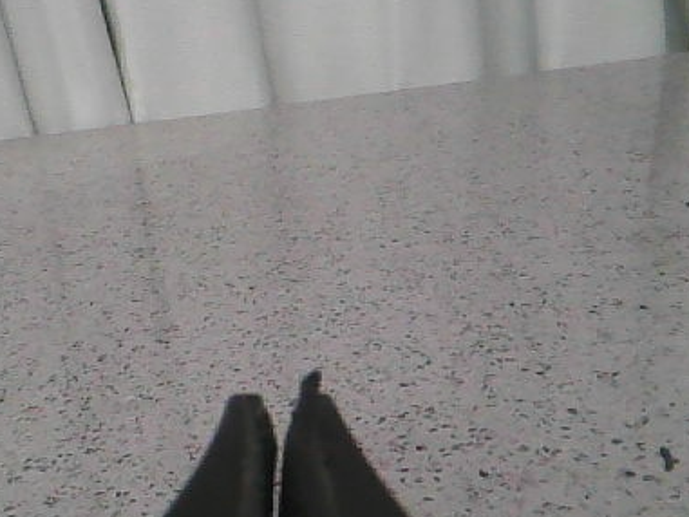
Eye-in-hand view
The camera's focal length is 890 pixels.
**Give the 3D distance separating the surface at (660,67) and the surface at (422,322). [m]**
0.383 m.

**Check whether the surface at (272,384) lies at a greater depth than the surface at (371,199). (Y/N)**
N.

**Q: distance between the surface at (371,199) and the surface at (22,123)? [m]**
0.317 m.

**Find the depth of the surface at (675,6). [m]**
0.677 m.

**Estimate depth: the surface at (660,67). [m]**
0.634 m.

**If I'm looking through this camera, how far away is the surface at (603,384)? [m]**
0.295 m.

